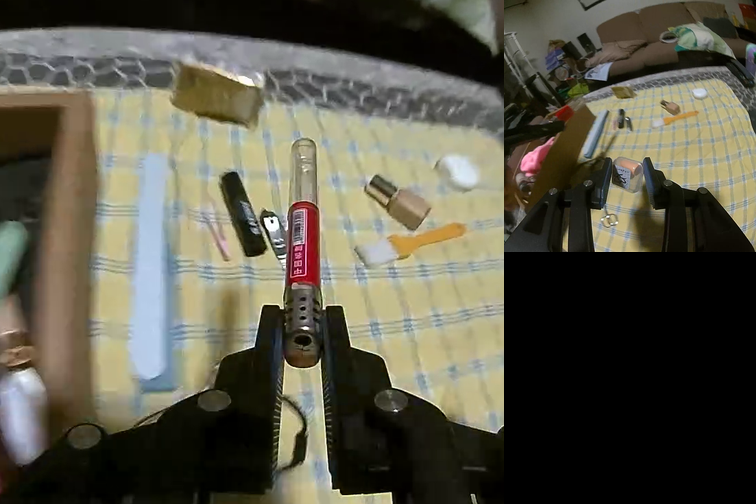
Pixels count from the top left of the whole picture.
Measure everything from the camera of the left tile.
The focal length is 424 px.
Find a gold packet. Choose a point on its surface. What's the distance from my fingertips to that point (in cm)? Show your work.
Where the fingertips would meet: pixel (299, 321), depth ≈ 13.1 cm
Gold packet: pixel (219, 92), depth ≈ 34.9 cm
Forward = object depth − fingertip depth = 34.9 − 13.1 = 21.8 cm
Right of the fingertips ≈ -7.0 cm
Down from the fingertips ≈ -13.7 cm
Straight-line distance = √(forward² + right² + down²) = √(21.8² + (-7.0)² + (-13.7)²) = 26.7 cm
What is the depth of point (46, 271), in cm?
15.9
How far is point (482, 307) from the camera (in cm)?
33.3
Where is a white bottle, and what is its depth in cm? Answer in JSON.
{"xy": [20, 407], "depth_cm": 15.4}
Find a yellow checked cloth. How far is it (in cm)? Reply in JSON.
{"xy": [442, 290], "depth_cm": 33.3}
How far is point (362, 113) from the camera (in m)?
0.46
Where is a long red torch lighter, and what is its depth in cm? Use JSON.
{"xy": [304, 243], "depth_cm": 13.9}
